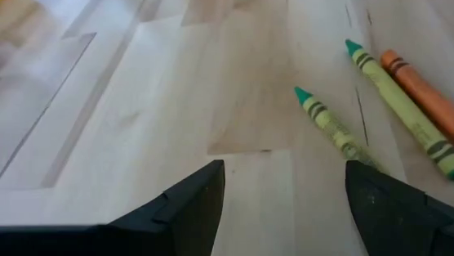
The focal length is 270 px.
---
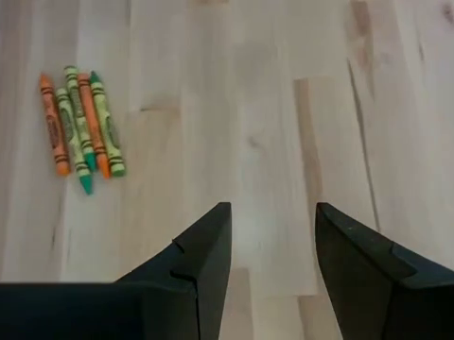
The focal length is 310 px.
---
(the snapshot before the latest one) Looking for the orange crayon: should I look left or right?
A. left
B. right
B. right
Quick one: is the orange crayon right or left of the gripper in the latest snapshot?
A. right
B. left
B. left
